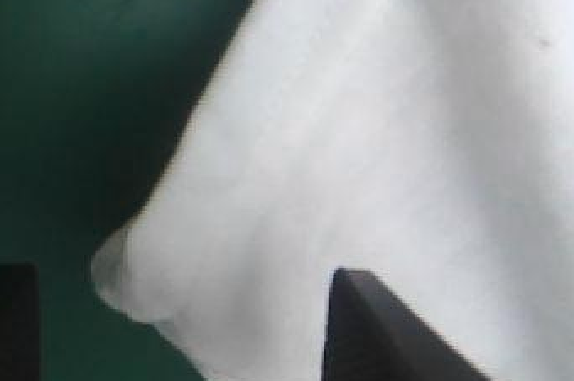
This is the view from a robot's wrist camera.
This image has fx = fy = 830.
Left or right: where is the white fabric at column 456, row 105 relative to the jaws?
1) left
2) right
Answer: 2) right
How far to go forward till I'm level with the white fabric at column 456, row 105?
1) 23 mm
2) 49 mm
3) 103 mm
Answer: 1) 23 mm
